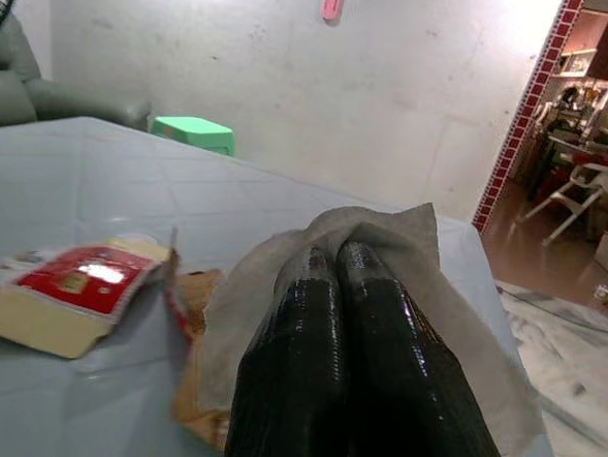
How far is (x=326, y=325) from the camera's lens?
0.216 feet

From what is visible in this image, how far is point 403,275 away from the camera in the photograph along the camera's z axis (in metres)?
0.110

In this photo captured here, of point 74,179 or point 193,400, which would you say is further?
point 74,179

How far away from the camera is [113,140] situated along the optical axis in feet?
2.531

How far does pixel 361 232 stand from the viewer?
0.111 meters

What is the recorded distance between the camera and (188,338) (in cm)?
29.6

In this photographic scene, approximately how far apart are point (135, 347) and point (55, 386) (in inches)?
2.05

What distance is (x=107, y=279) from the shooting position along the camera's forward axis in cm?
30.6

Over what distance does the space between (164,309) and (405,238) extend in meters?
0.255

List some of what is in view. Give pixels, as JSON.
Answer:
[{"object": "tissue", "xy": [418, 298]}]

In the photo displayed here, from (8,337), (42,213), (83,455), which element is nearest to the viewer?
(83,455)

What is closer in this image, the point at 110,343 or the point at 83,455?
the point at 83,455

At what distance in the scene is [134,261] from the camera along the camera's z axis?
337 millimetres

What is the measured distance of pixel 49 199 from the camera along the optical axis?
1.483 ft

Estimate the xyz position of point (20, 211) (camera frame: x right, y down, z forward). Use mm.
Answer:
(-286, -17, 415)

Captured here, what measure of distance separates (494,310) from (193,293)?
0.316m

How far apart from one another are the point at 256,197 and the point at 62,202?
246 millimetres

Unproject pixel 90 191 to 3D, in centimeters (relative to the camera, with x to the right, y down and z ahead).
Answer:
(-25.4, -4.4, 49.2)
